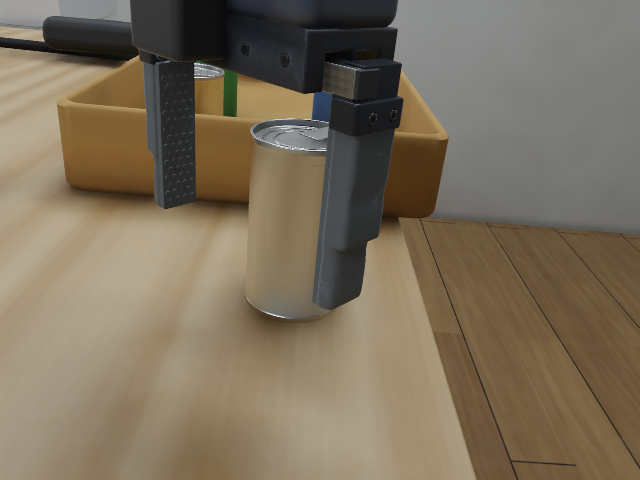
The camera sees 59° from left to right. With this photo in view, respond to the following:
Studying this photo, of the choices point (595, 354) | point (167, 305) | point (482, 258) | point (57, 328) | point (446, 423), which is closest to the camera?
point (446, 423)

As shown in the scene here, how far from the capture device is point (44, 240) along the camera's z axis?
37.1 cm

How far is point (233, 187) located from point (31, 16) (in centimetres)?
97.3

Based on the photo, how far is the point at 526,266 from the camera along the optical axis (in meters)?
1.980

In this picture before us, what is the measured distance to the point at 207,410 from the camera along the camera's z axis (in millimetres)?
249

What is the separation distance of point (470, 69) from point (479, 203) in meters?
0.532

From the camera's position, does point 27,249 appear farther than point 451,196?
No

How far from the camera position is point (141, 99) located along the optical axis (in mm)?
613

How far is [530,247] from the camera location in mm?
2123

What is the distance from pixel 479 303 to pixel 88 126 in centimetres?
149.5

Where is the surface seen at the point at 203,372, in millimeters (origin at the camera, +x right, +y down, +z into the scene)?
(-56, 64, 271)

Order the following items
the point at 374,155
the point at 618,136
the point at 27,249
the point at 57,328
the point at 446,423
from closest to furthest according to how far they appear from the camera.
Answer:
the point at 374,155 → the point at 446,423 → the point at 57,328 → the point at 27,249 → the point at 618,136

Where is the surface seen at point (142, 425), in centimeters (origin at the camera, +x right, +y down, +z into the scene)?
(-7.5, 7.8, 23.8)

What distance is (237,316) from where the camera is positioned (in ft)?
1.031

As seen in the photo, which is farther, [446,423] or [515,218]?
[515,218]

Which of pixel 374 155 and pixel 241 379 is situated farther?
pixel 241 379

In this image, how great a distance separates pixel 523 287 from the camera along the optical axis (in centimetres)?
184.4

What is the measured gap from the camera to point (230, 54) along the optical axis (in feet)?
0.668

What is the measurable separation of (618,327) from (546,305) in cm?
20.7

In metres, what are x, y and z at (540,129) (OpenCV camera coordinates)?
(0.832, -0.417, 2.130)

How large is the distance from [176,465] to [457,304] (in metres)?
1.569

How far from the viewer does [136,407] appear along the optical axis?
0.809ft

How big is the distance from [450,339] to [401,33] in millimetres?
1087
